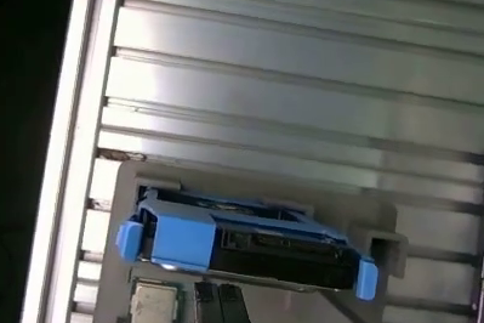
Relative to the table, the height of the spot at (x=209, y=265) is 15.7 cm.
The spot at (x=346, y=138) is 0.0 cm above the table.
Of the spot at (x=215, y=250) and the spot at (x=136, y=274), the spot at (x=136, y=274) is lower.
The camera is 37.4 cm above the table.
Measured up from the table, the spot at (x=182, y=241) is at 16.0 cm.
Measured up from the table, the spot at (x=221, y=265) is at 15.6 cm.
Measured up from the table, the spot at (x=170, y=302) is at 2.0 cm.
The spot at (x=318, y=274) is 15.5 cm above the table.
